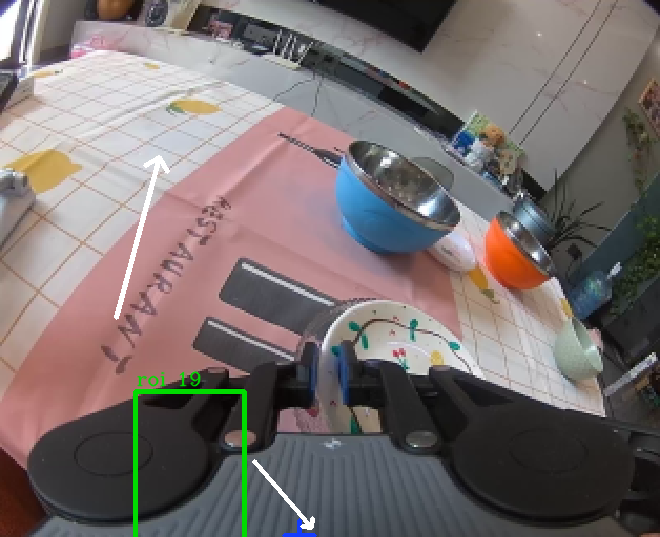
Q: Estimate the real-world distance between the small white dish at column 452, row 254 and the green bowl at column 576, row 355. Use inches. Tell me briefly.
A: Approximately 9 inches.
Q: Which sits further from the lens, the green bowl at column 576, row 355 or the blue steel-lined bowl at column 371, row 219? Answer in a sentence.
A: The green bowl, it's more distant.
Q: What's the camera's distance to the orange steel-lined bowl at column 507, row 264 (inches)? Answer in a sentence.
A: It's about 14 inches away.
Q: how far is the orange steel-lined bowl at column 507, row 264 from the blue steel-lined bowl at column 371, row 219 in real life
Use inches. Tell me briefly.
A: ~9 inches
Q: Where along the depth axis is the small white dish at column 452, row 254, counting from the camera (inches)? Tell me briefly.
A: Maybe 14 inches.
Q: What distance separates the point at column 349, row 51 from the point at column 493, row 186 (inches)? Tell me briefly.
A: Straight line: 42 inches.
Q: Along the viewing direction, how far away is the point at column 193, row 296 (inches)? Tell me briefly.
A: Approximately 7 inches.
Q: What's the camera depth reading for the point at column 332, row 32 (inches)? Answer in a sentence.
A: It's about 49 inches away.
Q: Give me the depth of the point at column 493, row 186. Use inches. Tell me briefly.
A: Roughly 58 inches from the viewpoint.
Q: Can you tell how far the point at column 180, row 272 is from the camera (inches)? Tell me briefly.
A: Close to 7 inches.
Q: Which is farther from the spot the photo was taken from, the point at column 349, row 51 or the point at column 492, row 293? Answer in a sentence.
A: The point at column 349, row 51, it's more distant.
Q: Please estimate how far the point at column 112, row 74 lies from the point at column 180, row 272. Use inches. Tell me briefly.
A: 17 inches or so.
